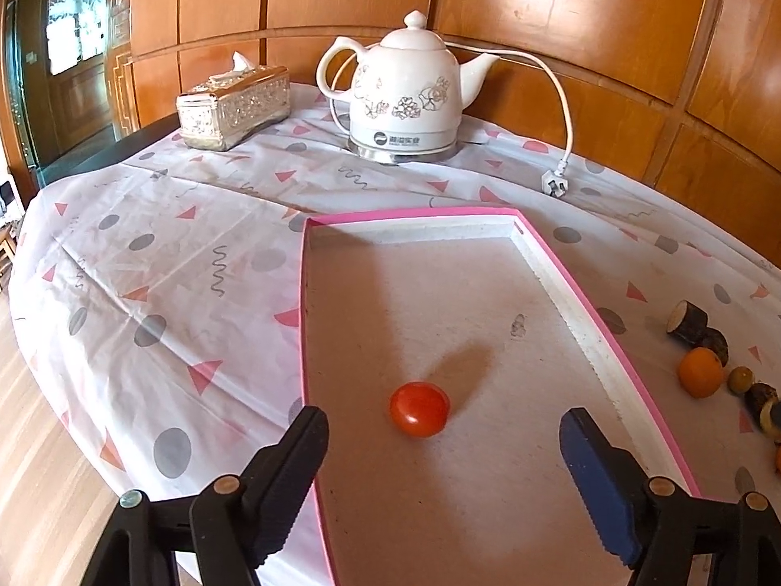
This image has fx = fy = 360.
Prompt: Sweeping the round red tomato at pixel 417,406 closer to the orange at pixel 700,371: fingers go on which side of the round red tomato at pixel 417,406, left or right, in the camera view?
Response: left

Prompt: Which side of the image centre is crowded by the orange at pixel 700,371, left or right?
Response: right

